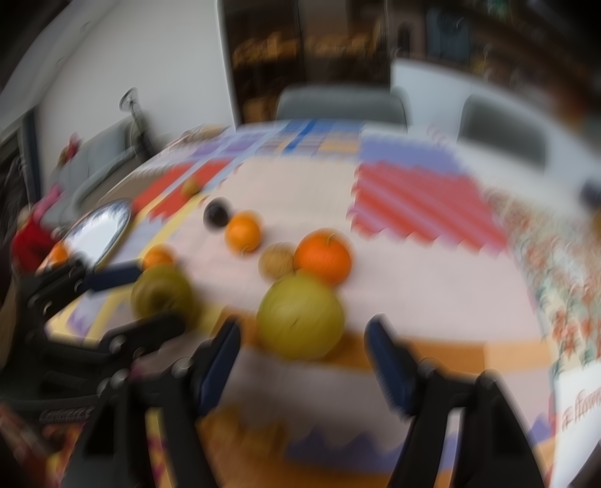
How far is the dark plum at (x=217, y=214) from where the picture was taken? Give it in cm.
21.7 cm.
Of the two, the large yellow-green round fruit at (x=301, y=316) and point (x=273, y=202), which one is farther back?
Point (x=273, y=202).
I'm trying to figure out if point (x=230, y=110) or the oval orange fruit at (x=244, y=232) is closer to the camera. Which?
The oval orange fruit at (x=244, y=232).
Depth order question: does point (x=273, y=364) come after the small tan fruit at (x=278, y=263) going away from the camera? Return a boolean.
False
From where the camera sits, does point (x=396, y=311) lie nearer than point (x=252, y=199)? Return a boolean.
True
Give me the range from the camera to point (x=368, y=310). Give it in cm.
15.2 cm.
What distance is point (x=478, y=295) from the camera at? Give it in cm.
14.8 cm.
